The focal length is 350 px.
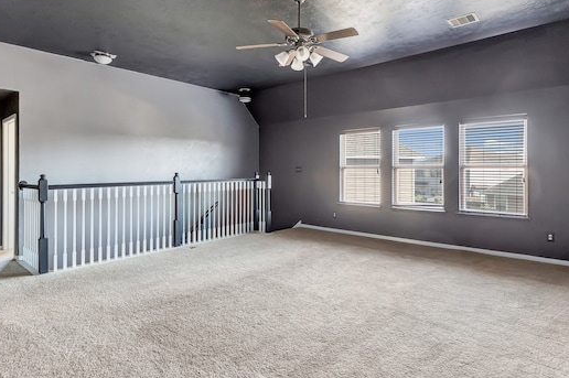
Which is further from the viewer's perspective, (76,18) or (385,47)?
(385,47)

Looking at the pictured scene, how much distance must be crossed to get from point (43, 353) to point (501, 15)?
5.44 meters

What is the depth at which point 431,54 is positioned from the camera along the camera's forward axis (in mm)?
5245

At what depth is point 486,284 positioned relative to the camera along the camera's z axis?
3.99 metres

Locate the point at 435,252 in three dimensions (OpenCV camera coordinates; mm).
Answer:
(2362, 995, 5518)

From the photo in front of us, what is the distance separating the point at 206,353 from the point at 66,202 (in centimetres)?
370

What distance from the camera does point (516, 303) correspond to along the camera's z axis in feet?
11.3

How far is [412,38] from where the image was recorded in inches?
182

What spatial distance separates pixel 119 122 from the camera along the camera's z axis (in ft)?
20.0

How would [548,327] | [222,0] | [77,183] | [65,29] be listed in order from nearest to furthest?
[548,327], [222,0], [65,29], [77,183]

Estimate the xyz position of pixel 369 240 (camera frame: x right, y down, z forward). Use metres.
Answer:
(1.57, 0.94, 6.45)

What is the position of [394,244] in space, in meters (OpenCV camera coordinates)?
(1.92, 0.95, 6.15)

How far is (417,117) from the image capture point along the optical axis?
609 centimetres

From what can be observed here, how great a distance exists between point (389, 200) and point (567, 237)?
265cm

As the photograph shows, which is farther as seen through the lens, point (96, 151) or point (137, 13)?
point (96, 151)

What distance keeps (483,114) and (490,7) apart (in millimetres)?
1992

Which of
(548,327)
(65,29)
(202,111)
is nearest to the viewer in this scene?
(548,327)

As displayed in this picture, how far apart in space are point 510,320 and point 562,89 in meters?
3.46

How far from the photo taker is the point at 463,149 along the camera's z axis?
5681 millimetres

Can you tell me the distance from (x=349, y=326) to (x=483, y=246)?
11.9 feet

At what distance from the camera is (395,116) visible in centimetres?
636

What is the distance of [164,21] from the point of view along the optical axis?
4.11 metres

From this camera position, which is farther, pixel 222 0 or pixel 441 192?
pixel 441 192
